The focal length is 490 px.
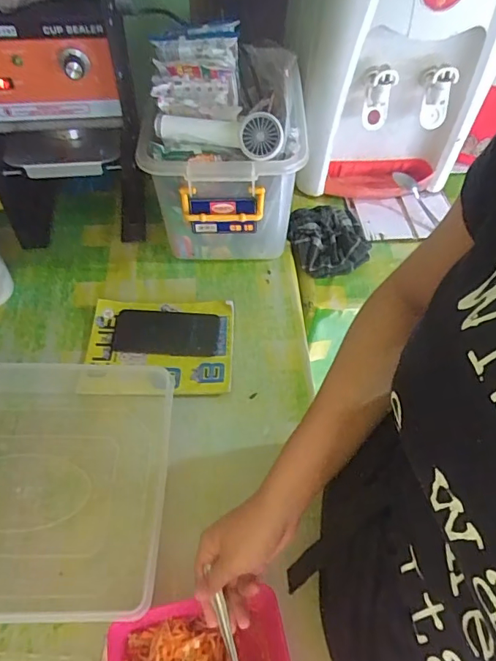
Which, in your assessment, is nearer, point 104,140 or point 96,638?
point 96,638

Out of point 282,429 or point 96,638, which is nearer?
point 96,638

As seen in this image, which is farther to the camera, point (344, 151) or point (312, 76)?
point (344, 151)

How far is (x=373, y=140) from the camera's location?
0.923 m

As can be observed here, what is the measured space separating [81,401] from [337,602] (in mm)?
414

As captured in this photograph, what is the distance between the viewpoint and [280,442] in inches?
25.31

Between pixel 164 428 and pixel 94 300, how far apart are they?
0.881 ft

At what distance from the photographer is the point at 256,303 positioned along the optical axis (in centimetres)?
76.3

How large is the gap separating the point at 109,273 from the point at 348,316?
411 mm

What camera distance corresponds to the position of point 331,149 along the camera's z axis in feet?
2.973

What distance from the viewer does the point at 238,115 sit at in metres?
0.655

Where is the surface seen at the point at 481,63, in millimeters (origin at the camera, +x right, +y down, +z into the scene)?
(379, -433, 787)

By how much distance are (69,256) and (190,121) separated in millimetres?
322

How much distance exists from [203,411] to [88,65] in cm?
46.4

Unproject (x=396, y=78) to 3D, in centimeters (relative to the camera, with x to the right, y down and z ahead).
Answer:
(23.8, -40.4, 77.7)

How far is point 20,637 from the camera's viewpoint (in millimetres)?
493

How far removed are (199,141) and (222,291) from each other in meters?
0.231

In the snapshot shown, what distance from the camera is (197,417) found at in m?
0.646

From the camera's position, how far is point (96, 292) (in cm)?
79.2

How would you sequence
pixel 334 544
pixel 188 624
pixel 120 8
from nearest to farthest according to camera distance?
pixel 334 544 < pixel 188 624 < pixel 120 8

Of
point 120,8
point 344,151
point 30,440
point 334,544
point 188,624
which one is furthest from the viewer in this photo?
point 344,151

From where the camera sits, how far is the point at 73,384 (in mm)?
660

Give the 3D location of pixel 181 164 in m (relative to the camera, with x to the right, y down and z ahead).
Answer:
(-0.088, -0.221, 0.646)
